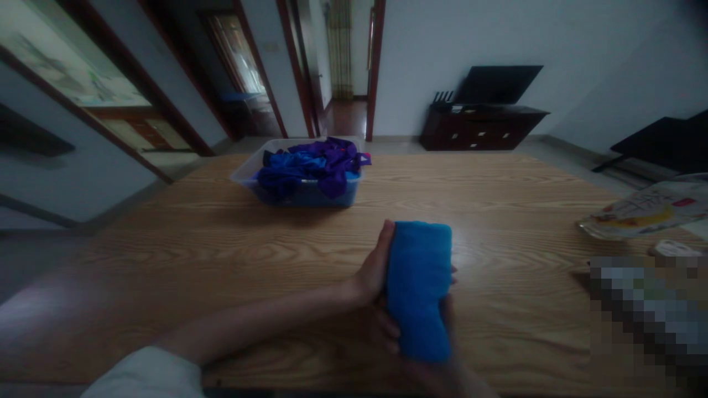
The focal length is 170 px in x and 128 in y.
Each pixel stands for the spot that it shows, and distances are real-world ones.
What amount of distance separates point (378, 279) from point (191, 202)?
576 millimetres

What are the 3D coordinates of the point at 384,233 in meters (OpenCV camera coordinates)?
(0.043, 0.060, 0.213)

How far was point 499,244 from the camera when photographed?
0.374m

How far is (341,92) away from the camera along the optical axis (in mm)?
4942

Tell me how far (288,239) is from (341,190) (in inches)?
7.81

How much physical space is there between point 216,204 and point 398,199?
520 millimetres

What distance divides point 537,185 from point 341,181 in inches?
26.40

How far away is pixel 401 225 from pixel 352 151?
0.374 metres

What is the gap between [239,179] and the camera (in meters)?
0.384

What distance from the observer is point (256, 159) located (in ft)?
1.533

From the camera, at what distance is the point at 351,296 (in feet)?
0.648

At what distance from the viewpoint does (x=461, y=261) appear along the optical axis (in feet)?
1.123

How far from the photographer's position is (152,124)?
82.86 inches

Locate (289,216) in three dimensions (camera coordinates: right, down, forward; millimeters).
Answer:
(-162, 67, 453)

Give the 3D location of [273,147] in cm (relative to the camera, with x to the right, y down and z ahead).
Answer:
(-24.6, -21.6, 54.7)

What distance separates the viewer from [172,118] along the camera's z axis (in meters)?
1.903

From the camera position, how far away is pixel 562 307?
0.917 ft
